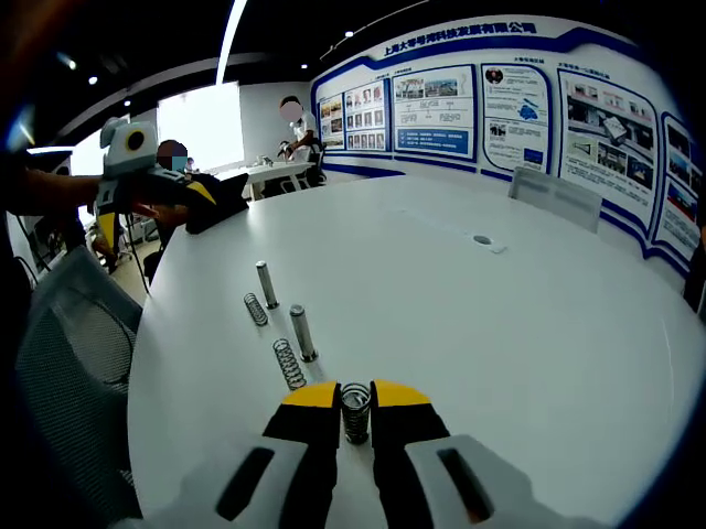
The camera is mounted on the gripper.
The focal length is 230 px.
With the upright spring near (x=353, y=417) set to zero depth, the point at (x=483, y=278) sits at 19.0 cm.
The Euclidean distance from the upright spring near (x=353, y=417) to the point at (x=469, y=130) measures 244.3 cm.
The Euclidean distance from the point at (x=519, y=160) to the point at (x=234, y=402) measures 227.3 cm.
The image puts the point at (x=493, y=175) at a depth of 176.1 cm.
